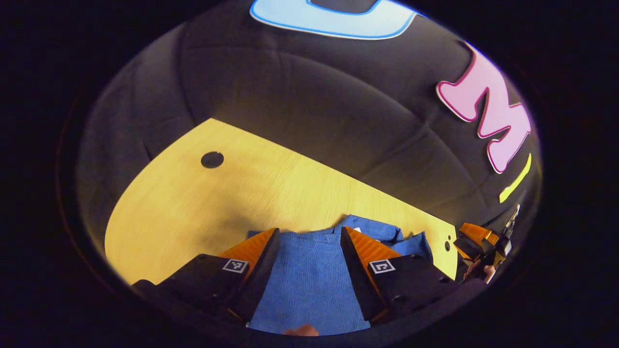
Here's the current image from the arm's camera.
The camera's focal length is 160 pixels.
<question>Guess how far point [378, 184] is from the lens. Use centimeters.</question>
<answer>around 42.6 cm</answer>
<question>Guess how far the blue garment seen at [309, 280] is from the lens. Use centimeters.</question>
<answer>around 20.1 cm</answer>
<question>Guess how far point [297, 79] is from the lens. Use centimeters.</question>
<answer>around 24.1 cm</answer>
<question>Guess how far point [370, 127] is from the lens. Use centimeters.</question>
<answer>around 28.9 cm</answer>
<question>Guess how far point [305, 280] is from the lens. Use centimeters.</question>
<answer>around 20.0 cm</answer>
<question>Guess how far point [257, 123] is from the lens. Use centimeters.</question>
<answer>around 35.8 cm</answer>
